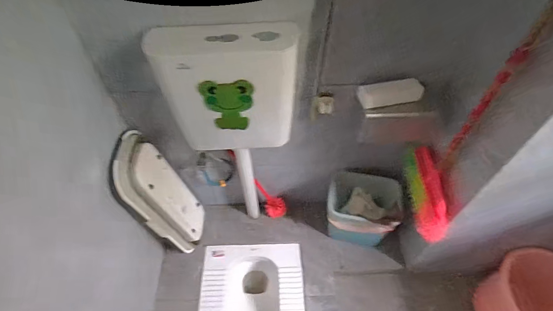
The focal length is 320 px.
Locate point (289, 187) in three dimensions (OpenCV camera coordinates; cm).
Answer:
(5.9, 14.6, 144.0)

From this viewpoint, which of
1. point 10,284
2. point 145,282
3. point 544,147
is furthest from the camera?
point 145,282

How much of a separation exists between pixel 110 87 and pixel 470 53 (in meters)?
1.02

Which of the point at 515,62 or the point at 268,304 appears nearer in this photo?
the point at 515,62

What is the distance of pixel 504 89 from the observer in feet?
2.26

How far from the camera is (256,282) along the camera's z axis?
1.39 metres

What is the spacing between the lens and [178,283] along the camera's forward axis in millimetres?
1344

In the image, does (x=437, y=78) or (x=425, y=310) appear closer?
(x=437, y=78)

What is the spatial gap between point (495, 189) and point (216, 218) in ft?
3.63

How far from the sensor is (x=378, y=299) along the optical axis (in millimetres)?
1280

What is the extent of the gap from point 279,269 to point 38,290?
0.84 meters

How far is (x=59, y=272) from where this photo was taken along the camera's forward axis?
765 millimetres

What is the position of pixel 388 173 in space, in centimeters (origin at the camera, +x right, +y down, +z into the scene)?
(42.3, 6.7, 121.5)

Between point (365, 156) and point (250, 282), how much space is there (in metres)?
0.72

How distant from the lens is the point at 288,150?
1.41 meters

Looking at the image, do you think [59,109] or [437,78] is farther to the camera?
[437,78]

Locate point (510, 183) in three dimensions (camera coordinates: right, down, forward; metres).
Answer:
(0.803, 0.096, 1.103)

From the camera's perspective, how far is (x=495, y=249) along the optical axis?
117.4cm

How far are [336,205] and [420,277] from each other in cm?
47.2

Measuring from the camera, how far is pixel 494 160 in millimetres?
756

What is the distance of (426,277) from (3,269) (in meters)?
1.35

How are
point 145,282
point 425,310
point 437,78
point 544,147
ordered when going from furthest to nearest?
1. point 425,310
2. point 145,282
3. point 544,147
4. point 437,78

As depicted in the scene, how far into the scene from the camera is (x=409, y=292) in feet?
4.25
